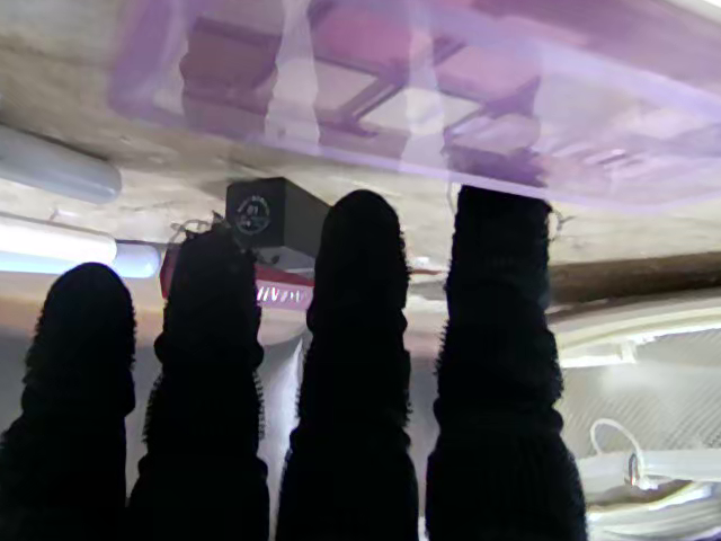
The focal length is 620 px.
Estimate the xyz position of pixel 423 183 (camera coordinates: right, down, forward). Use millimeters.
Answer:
(16, -23, 162)

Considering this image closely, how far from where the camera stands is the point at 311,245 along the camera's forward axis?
0.547ft

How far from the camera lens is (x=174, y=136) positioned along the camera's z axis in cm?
12.9

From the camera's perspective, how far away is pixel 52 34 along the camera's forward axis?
8.7cm

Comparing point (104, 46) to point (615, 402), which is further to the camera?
point (615, 402)

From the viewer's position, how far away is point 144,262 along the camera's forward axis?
0.247 metres

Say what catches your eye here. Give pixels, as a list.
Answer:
- purple eyeshadow palette (434, 58)

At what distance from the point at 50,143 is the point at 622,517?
0.368 m

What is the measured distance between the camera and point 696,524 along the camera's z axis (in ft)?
1.253

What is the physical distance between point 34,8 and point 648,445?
37.6 centimetres

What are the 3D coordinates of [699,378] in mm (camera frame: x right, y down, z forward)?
(191, 60, 376)

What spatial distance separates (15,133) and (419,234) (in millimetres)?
132

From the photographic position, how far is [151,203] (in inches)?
7.24

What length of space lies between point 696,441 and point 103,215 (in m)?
0.332

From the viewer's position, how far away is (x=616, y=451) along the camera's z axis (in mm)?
372

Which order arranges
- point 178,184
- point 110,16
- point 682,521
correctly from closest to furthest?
point 110,16, point 178,184, point 682,521

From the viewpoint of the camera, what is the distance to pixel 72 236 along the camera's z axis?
21.8 centimetres
